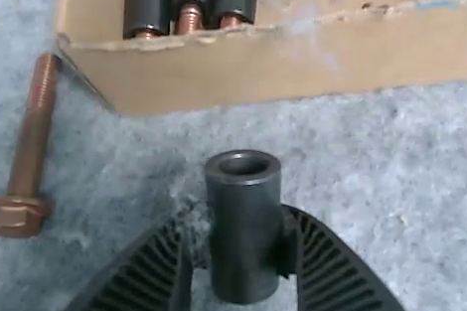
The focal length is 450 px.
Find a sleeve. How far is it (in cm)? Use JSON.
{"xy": [242, 188], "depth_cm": 10.1}
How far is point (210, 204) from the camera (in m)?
0.107
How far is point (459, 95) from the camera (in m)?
0.177
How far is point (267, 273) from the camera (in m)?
0.113
